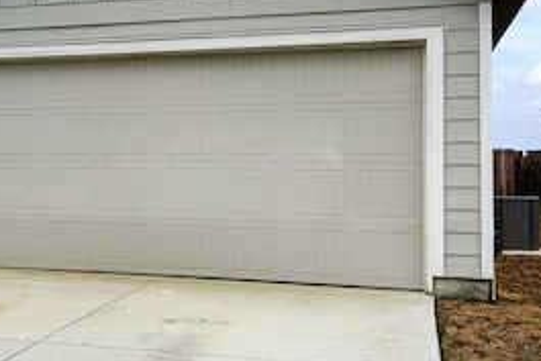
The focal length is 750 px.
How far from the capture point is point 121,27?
7236mm

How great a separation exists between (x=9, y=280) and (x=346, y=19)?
402 cm

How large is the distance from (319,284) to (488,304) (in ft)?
4.72

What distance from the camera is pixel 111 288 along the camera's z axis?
6.73 metres

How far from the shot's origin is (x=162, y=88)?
7.35m

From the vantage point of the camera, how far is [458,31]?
6.68 metres

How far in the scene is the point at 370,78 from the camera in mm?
6996

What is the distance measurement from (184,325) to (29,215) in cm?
298

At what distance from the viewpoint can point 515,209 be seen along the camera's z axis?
9814mm

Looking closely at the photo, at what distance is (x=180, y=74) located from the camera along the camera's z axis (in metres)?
7.32

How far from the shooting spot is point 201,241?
7.31 metres

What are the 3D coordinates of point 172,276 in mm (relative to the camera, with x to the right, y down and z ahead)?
(-980, 950, 7387)

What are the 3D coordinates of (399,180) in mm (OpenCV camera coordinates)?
(1127, -7, 6940)

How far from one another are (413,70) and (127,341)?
3616 mm

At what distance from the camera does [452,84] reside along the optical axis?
6.70 meters

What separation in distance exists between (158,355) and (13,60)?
4.26 metres

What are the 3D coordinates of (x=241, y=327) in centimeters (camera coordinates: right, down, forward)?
(-22, 105, 545)

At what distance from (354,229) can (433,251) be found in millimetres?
709
